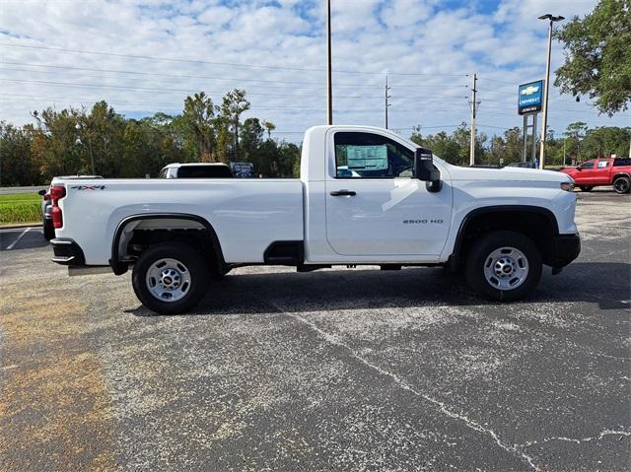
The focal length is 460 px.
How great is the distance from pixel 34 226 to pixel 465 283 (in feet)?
46.1

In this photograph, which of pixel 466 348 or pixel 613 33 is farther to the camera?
pixel 613 33

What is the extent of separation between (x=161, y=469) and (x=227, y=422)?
0.53 meters

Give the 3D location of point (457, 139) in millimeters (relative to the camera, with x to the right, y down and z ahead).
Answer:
(21665, -14693, 69250)

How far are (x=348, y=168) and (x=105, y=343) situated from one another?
3.04 m

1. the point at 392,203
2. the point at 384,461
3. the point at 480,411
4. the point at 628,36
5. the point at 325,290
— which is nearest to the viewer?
the point at 384,461

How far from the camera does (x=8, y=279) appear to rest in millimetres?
7176

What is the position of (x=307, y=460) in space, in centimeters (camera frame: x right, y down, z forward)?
(-5, 124, 252)

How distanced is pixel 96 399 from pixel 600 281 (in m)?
6.19

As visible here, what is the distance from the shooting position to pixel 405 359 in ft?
12.4

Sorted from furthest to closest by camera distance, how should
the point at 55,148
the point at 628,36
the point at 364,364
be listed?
1. the point at 55,148
2. the point at 628,36
3. the point at 364,364

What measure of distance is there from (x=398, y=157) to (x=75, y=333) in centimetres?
386

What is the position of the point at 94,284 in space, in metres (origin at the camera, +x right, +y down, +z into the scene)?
(-3.26, 0.71, 6.70)

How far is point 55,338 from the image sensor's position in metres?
4.43

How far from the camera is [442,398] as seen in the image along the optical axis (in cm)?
314

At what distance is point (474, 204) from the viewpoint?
16.4ft

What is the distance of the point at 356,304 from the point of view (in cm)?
531

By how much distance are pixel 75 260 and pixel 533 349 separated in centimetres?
456

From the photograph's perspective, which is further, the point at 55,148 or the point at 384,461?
the point at 55,148

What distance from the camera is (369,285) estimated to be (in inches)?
245

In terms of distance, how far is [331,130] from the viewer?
16.8 feet

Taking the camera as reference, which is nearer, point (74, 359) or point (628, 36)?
point (74, 359)

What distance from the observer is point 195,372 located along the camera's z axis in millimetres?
3609
